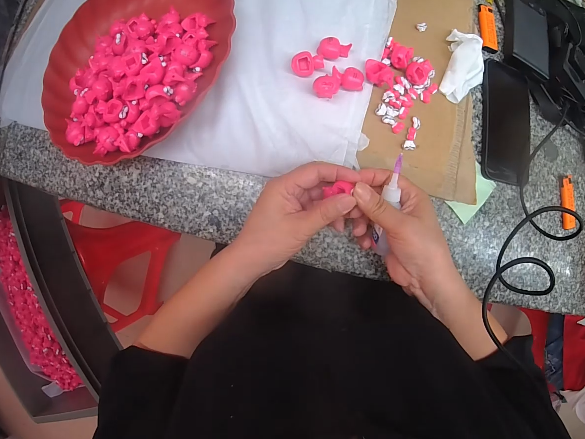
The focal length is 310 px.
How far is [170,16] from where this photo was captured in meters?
0.272

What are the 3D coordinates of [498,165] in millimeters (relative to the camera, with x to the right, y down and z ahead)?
(249, -70, 306)

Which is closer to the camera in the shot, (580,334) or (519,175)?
(519,175)

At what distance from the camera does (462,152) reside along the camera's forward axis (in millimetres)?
309

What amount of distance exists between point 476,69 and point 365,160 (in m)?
0.185

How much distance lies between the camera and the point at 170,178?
1.033 ft

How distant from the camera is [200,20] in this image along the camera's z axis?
0.268 meters

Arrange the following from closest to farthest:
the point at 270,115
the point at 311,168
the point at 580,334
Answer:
the point at 311,168 < the point at 270,115 < the point at 580,334

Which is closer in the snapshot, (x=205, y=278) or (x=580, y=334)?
(x=205, y=278)

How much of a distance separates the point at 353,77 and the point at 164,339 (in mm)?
325

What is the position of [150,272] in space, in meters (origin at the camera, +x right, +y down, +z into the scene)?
(-0.476, 0.168, 0.926)

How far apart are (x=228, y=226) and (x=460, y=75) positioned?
313mm

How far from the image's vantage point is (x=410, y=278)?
25.7cm

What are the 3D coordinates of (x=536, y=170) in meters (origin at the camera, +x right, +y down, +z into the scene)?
(0.329, -0.074, 0.313)

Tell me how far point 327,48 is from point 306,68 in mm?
31

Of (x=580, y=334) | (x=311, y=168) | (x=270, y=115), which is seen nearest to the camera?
(x=311, y=168)

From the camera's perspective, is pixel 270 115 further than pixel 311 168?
Yes

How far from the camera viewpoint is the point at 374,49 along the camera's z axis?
0.286 m

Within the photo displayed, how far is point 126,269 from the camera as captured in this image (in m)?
0.966

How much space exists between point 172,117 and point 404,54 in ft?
0.803

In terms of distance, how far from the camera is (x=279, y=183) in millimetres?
259

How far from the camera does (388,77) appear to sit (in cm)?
26.6

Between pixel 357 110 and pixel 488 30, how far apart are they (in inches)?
9.47
